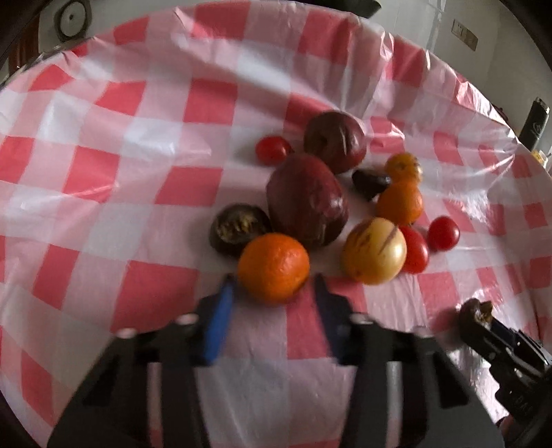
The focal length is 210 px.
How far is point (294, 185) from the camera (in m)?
0.125
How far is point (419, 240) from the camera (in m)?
0.135
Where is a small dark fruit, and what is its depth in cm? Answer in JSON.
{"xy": [240, 223], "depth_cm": 13.1}
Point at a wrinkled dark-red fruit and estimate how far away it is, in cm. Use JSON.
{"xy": [307, 201], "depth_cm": 12.2}
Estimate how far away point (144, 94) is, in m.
0.173
